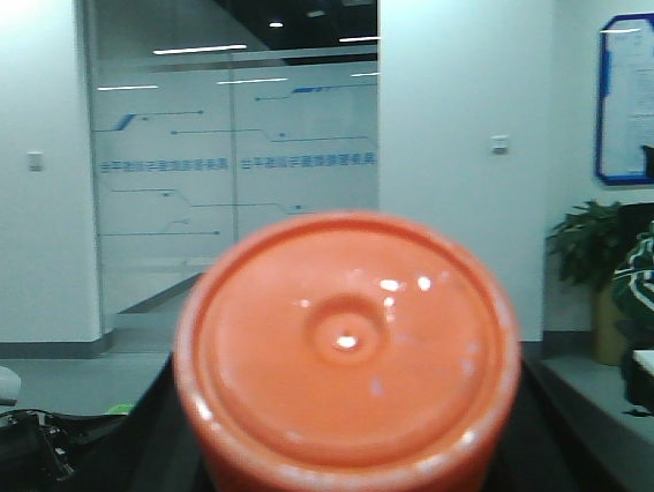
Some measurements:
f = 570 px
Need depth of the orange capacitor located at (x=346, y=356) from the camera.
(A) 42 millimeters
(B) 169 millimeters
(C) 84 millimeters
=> (C) 84 millimeters
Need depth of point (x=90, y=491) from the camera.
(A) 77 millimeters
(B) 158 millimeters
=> (A) 77 millimeters
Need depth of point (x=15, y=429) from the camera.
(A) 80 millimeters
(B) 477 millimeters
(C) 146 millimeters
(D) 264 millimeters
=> (B) 477 millimeters
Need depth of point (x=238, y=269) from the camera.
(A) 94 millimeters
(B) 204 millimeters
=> (A) 94 millimeters
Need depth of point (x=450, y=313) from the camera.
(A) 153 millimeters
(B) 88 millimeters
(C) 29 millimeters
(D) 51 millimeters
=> (B) 88 millimeters
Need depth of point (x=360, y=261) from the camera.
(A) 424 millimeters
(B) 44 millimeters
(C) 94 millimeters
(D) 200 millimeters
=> (C) 94 millimeters
